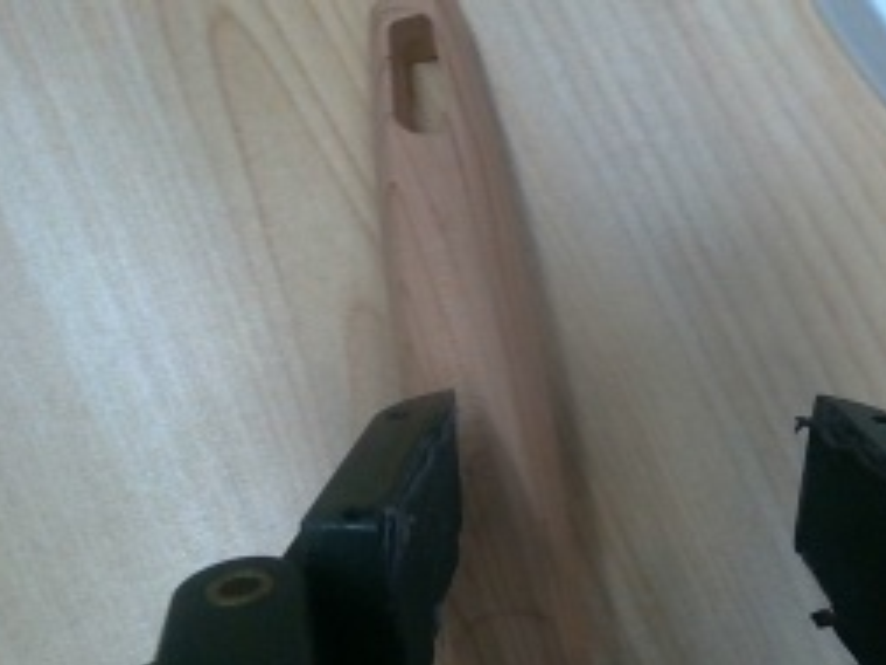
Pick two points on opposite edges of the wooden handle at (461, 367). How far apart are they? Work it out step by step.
Actual size ~ 2.3 cm
Opposite edges: (403, 377), (545, 354)
Apparent size = sqrt((545 - 403)**2 + (377 - 354)**2) = 144 px
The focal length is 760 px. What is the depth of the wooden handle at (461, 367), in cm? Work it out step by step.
Distance from the camera = focal length * actual size / apparent size = 760 * 2.3 / 144 = 12.1 cm
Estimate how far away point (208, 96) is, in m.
0.135
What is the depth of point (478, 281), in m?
0.119
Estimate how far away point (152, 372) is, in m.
0.129
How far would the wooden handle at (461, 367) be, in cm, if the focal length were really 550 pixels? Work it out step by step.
Distance from the camera = focal length * actual size / apparent size = 550 * 2.3 / 144 = 8.8 cm
